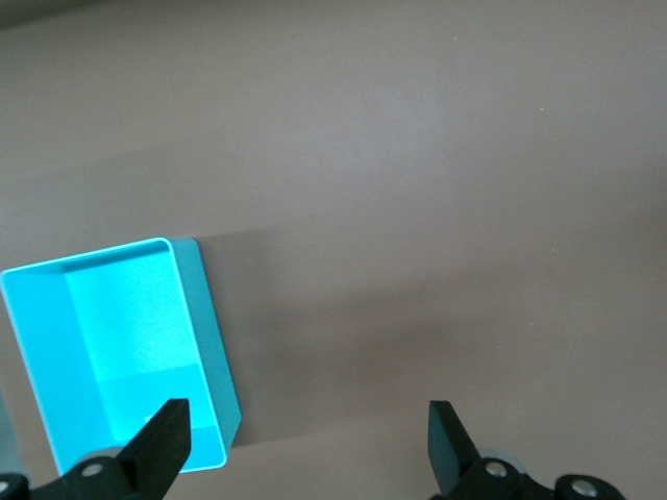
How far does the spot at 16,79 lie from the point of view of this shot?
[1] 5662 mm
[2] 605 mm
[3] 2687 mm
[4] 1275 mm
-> [2] 605 mm
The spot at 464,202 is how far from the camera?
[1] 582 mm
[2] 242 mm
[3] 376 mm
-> [1] 582 mm
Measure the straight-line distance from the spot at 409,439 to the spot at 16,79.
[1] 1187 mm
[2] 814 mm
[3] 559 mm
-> [2] 814 mm
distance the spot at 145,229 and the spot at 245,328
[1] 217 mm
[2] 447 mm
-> [1] 217 mm
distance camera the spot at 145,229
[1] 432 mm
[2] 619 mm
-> [2] 619 mm
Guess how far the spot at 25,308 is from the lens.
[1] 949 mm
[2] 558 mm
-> [2] 558 mm
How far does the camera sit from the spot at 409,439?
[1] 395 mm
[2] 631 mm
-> [2] 631 mm
